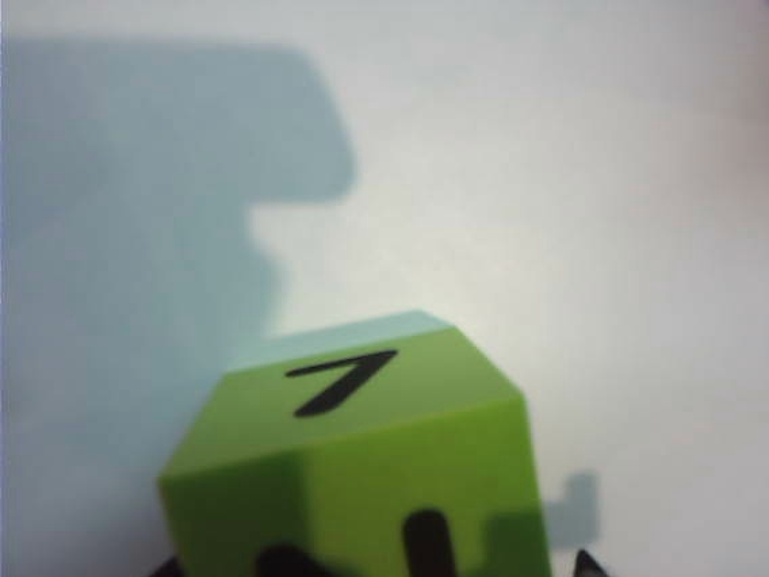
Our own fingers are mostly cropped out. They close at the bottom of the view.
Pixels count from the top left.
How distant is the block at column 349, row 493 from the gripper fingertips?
0.020 meters
